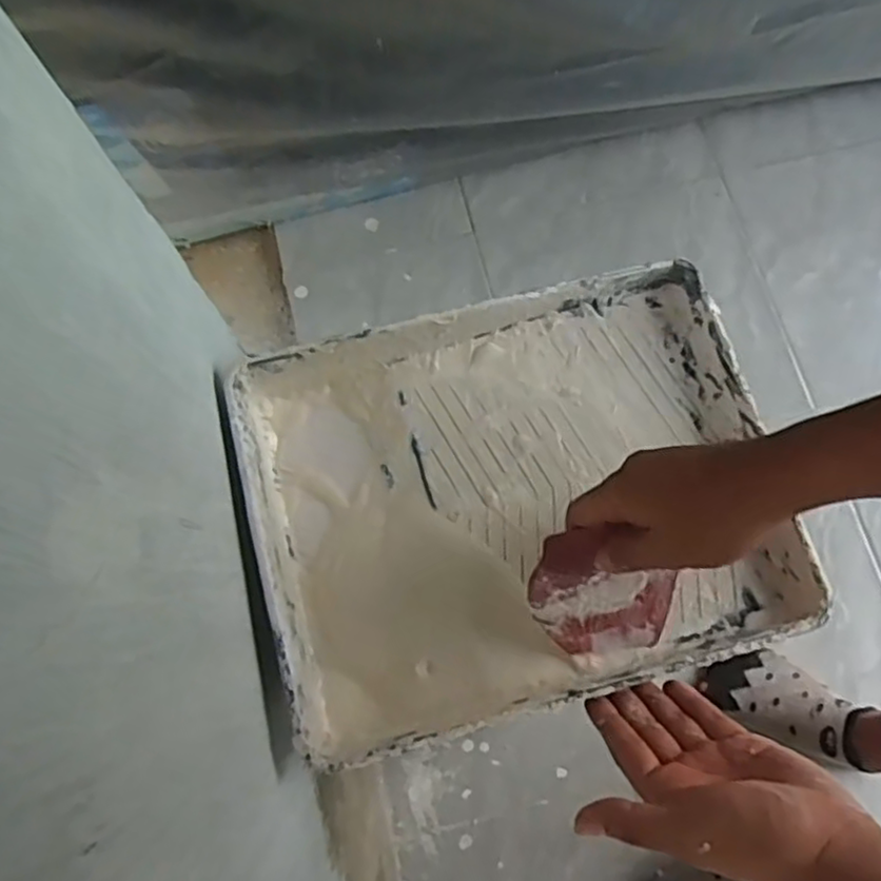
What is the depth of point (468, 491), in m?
0.48
